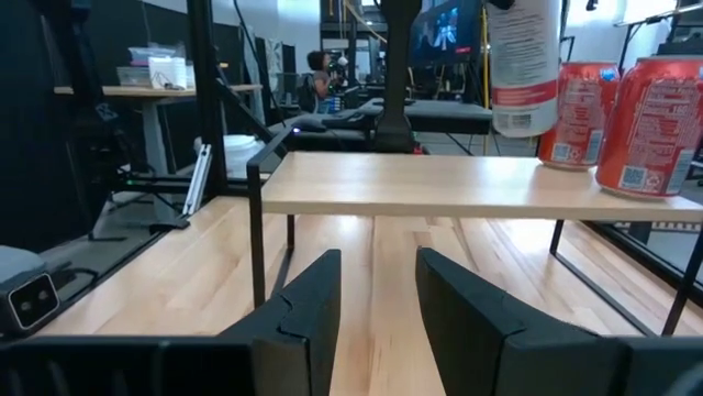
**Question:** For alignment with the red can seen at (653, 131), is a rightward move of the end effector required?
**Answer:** Yes.

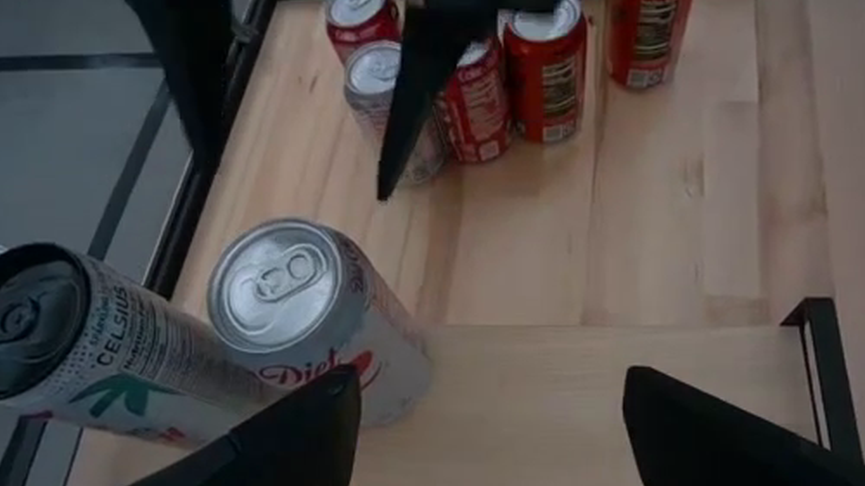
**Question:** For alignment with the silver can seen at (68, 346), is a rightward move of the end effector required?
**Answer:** No.

